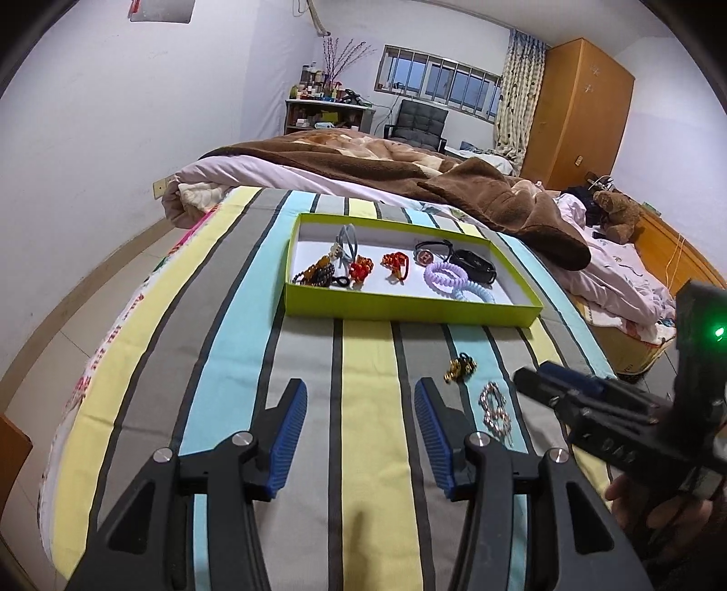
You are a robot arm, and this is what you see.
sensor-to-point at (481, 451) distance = 0.069 metres
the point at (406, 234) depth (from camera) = 0.357 metres
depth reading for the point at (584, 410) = 0.099 metres
